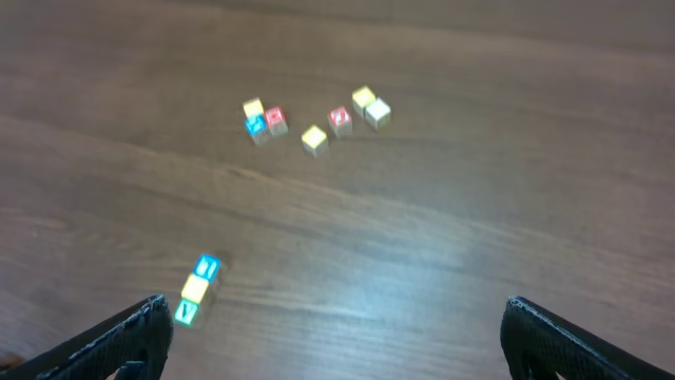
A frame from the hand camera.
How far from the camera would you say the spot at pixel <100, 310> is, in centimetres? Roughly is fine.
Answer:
~49 centimetres
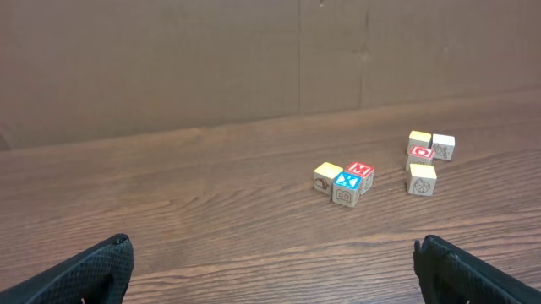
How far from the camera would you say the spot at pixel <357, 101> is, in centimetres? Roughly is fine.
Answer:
~65 centimetres
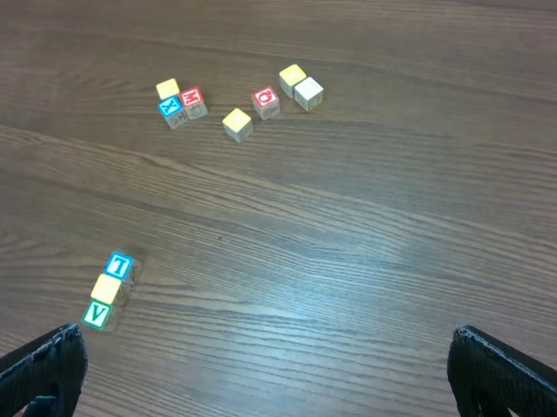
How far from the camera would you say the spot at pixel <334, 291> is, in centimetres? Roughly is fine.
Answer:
~45 centimetres
